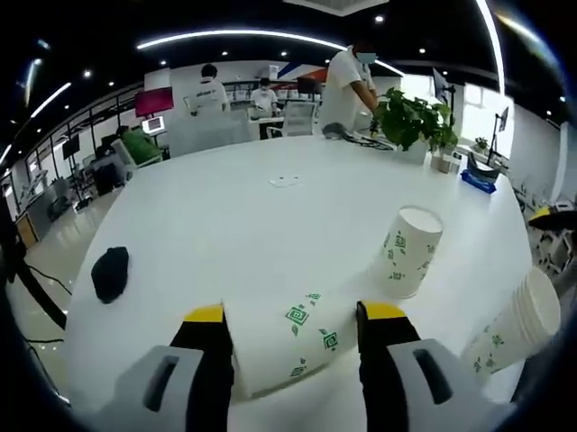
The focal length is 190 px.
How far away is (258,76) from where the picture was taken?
4311mm

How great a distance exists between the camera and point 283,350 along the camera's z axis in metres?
0.075

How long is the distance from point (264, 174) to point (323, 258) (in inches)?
12.91

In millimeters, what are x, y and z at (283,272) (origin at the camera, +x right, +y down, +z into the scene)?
(-11, 66, 214)

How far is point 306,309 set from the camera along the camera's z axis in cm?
9.5

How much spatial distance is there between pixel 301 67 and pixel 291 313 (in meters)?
6.635

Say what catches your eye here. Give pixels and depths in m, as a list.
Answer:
- potted plant (410, 121): 0.545 m
- white table (234, 216): 0.316 m
- paper cup (288, 346): 0.077 m

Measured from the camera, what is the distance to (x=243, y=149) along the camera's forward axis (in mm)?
768

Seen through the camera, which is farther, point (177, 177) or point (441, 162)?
point (441, 162)

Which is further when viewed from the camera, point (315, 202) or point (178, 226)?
point (315, 202)

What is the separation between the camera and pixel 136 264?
0.207 meters

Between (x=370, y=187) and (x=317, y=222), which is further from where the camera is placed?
(x=370, y=187)

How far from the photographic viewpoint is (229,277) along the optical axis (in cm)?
20.5

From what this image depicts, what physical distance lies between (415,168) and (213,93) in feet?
7.066

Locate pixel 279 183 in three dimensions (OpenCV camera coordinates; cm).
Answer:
(-3.2, -7.5, 43.8)

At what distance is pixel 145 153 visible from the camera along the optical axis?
1.445 m

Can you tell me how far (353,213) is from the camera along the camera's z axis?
1.055 ft

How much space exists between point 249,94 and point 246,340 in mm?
5599
